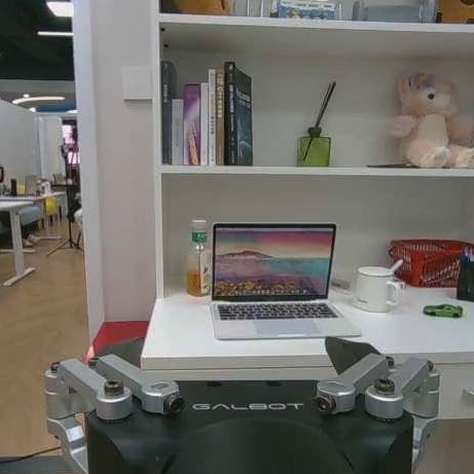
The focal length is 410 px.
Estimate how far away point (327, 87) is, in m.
1.21
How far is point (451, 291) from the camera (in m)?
1.15
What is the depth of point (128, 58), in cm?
116.9
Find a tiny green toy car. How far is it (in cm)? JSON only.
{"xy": [437, 311], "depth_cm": 96.0}
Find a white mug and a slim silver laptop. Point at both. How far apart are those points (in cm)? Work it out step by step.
White mug: at (378, 290), depth ≈ 97.0 cm
Slim silver laptop: at (270, 267), depth ≈ 99.7 cm
Gap across the image ≈ 26.2 cm
Depth gap = 99.7 - 97.0 = 2.7 cm
Total distance = √(gap across the image² + depth gap²) = √(26.2² + 2.7²) = 26.3 cm
